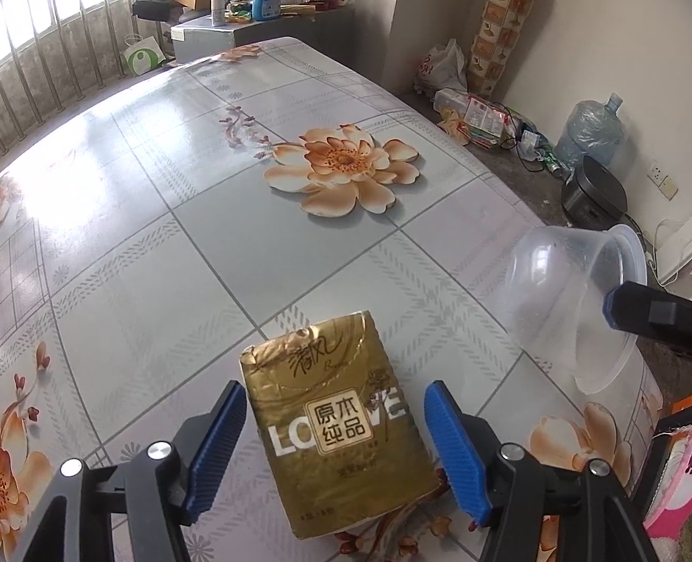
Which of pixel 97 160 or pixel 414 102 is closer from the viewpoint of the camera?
pixel 97 160

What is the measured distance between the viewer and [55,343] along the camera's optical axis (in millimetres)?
123

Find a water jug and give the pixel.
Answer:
(589,130)

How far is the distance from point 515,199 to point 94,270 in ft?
0.97

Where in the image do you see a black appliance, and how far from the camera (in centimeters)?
[594, 198], 84.4 centimeters

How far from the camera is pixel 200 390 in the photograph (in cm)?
12.6

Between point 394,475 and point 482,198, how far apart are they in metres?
0.20

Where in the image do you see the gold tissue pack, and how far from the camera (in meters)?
(339, 428), 0.100 meters

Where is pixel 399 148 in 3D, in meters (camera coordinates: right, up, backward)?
(0.041, 0.102, -0.233)

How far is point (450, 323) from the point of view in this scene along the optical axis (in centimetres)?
15.9

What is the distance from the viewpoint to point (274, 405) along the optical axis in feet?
0.34

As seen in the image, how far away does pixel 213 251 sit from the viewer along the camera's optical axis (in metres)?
0.17

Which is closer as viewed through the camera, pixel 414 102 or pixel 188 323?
pixel 188 323

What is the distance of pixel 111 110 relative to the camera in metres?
0.24

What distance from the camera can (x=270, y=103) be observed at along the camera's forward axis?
0.25 m

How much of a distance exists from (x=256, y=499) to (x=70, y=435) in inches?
3.94

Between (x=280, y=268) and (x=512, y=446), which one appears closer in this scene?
(x=512, y=446)

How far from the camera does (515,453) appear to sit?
0.227 ft

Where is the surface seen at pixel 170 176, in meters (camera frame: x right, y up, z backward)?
(-0.120, 0.076, -0.194)

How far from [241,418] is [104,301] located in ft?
0.36
